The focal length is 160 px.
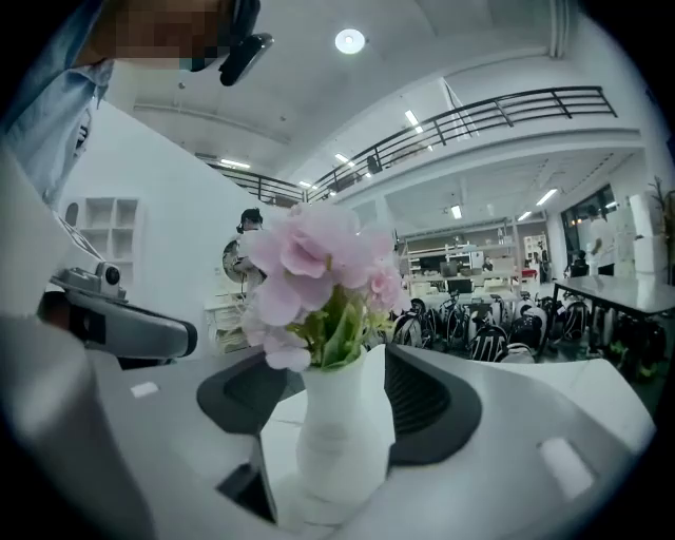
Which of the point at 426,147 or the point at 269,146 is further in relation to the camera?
the point at 269,146

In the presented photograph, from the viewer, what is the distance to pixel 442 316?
1.703 m

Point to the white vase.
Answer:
(338, 432)

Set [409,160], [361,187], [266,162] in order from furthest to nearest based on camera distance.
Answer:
1. [266,162]
2. [361,187]
3. [409,160]

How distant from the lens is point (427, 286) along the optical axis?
3.035 meters

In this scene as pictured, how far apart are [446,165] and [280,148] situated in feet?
19.019

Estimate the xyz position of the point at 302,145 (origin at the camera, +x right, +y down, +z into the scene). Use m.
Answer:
(-1.093, -4.040, 4.485)

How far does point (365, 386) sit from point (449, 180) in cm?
318.7

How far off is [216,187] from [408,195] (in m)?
3.210

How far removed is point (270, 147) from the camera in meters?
4.990

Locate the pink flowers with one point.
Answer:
(315, 264)

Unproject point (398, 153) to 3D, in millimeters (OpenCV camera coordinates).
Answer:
(1269, -2292, 2705)

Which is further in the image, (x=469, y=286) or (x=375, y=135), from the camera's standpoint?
(x=375, y=135)

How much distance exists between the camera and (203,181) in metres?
1.505

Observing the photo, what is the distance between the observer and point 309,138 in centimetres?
421.2

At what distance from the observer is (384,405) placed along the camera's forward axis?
0.253 metres

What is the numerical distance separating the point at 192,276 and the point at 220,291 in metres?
0.362

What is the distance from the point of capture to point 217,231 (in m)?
1.648

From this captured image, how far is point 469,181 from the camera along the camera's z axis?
216.1 centimetres
